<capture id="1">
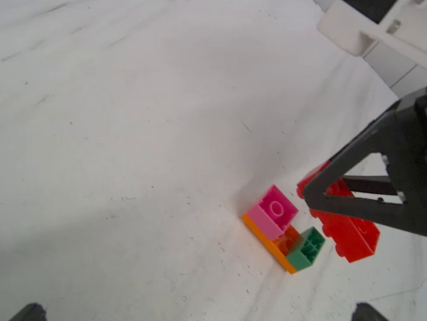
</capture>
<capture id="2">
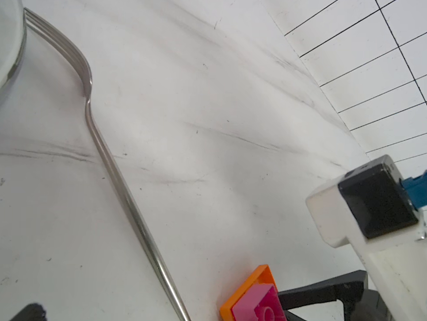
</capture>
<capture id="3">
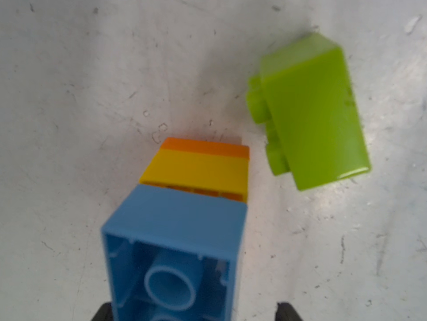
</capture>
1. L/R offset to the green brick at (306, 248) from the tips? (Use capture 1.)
Centering the tool tip on the green brick at (306, 248) calls for a sideways translation of 92 mm to the right.
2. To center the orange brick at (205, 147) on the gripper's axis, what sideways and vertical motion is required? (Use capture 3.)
In the wrist camera view, aligning the jaws with the orange brick at (205, 147) takes a move of 3 mm to the right and 41 mm up.
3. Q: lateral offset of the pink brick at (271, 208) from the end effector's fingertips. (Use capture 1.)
The side-to-side move that centers the gripper on the pink brick at (271, 208) is 65 mm to the right.
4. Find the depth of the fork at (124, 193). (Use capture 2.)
Relative to the camera, the fork at (124, 193) sits at a depth of 193 mm.
